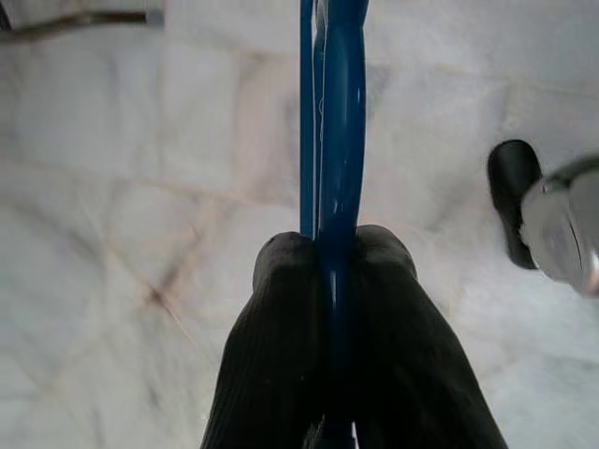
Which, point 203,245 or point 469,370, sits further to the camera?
point 203,245

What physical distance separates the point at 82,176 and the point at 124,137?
0.447ft

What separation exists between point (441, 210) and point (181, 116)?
48.5 cm

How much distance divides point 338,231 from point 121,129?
81.8 cm

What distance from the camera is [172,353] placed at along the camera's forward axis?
29.84 inches

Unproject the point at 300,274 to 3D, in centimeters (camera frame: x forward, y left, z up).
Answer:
(7.1, 0.0, -0.9)

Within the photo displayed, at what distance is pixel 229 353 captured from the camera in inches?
2.43

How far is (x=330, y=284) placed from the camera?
0.244 ft

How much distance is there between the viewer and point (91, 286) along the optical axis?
80.3 cm

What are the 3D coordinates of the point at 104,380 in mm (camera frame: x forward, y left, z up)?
(815, 425, -335)

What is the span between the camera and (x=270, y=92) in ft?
2.066

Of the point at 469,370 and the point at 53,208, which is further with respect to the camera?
the point at 53,208

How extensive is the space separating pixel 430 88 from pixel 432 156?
10.3cm

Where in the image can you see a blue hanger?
(336,112)

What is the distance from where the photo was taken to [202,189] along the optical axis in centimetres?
68.7

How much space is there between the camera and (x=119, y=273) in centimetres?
78.1

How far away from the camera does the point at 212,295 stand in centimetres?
70.3

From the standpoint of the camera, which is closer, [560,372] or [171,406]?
[560,372]
